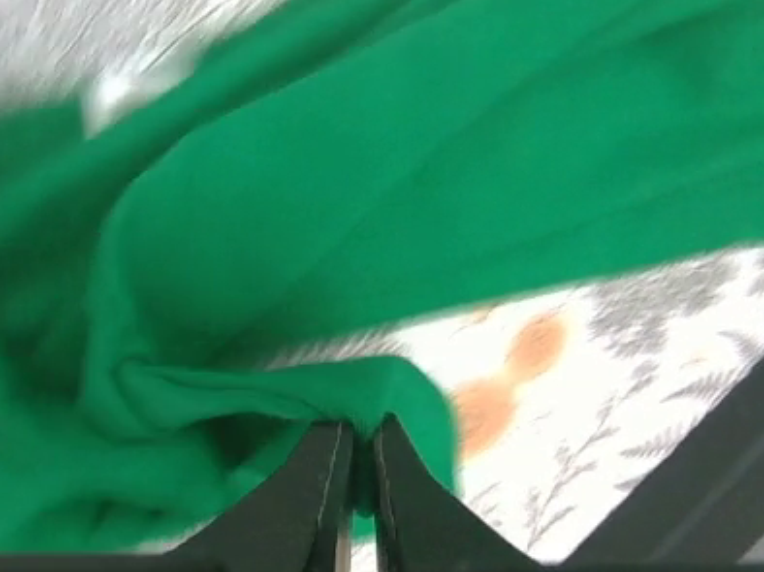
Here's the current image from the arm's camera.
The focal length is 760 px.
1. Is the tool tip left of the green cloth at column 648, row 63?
yep
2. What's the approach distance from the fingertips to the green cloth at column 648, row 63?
15.3 cm
